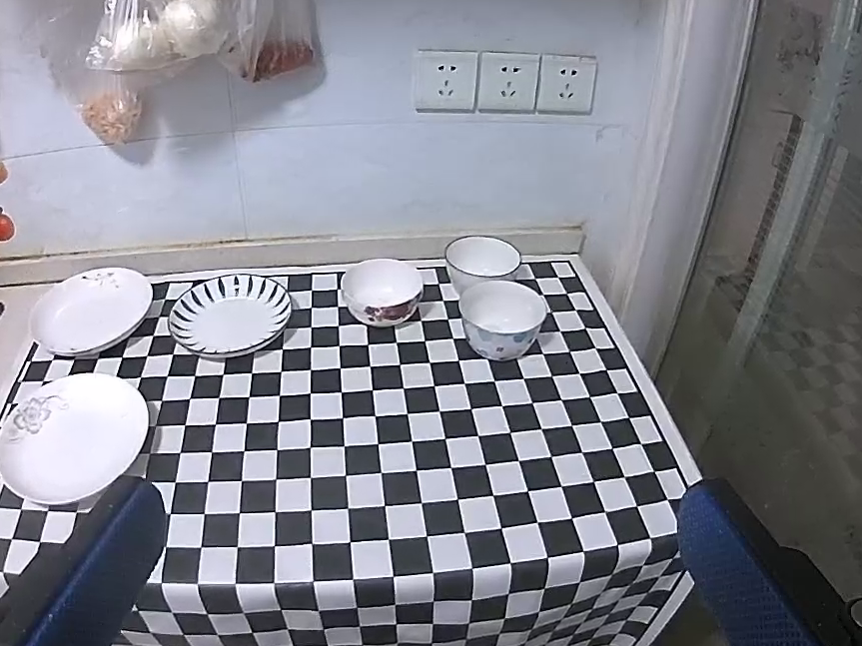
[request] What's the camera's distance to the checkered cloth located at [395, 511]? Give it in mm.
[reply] Approx. 634 mm.
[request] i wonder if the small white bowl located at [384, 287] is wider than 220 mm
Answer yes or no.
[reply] No.
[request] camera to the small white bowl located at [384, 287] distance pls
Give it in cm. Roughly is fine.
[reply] Approx. 89 cm.
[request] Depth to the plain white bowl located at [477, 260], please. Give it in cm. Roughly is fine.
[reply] Approx. 93 cm.
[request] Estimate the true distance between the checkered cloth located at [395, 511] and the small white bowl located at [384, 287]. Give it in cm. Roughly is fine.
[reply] Approx. 36 cm.
